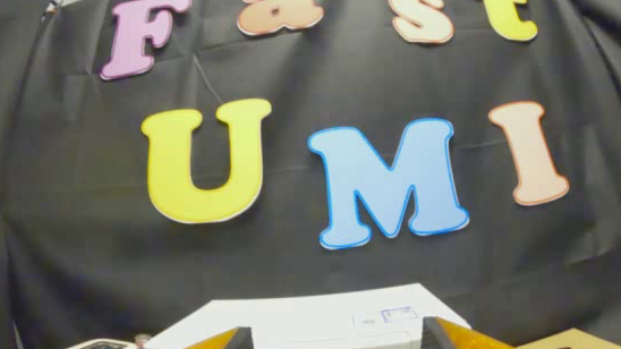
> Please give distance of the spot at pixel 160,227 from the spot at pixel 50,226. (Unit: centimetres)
Around 35.0 centimetres.
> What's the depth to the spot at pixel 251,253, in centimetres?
Around 81.3 centimetres.
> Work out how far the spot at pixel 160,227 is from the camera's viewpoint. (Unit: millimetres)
Around 815 millimetres.
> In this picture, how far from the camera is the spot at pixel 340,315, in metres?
Around 0.529 metres.
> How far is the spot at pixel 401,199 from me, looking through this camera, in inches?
Around 32.9 inches.
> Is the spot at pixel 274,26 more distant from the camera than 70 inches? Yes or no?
No.
